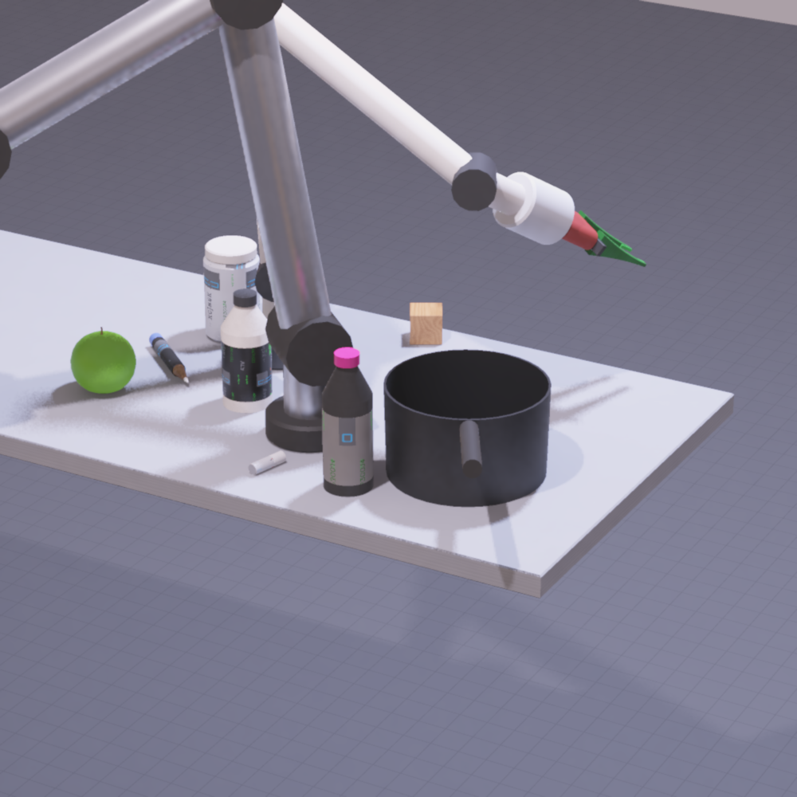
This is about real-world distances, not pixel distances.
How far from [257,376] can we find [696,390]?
563 millimetres

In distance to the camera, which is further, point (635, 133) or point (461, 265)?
point (635, 133)

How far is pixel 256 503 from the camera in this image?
3.29m

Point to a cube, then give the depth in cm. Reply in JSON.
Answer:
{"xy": [425, 323], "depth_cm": 368.0}

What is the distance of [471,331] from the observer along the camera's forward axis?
5.91 metres

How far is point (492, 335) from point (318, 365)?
8.355ft

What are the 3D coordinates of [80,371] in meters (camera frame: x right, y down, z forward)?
(-0.401, -0.034, 3.520)

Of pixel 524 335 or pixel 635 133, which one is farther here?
pixel 635 133

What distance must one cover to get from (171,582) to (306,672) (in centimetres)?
39.5

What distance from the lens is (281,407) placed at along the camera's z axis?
3.44 meters

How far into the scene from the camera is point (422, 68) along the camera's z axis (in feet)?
24.55

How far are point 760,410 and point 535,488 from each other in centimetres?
231.5

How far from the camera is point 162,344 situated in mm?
3650

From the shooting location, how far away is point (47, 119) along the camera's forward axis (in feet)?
10.42

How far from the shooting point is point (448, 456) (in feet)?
10.65

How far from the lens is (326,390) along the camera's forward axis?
10.695 ft

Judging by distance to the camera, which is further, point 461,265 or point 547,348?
point 461,265

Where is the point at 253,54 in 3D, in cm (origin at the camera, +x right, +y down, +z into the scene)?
(-16.5, -39.3, 318.5)
